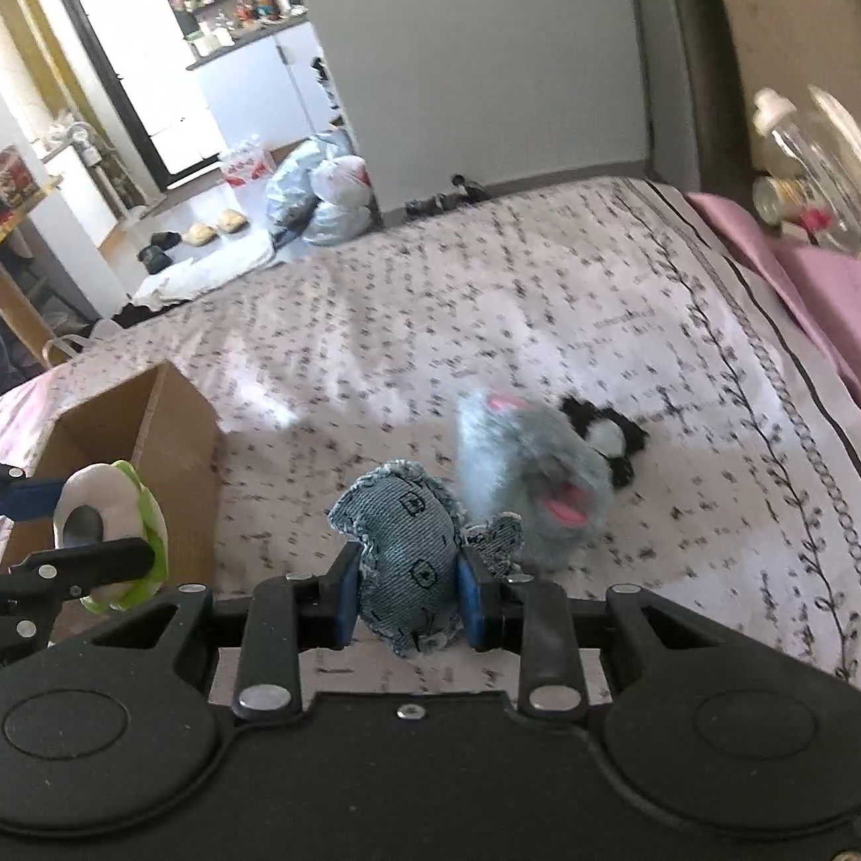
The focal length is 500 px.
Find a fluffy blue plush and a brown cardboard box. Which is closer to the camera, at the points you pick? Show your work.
Fluffy blue plush: at (524, 461), depth ≈ 25.0 cm
Brown cardboard box: at (156, 422), depth ≈ 33.0 cm
Compare the depths: 25.0 < 33.0
Closer to the camera: fluffy blue plush
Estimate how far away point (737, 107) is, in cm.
40.8
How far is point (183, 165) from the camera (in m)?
2.676
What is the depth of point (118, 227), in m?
2.486
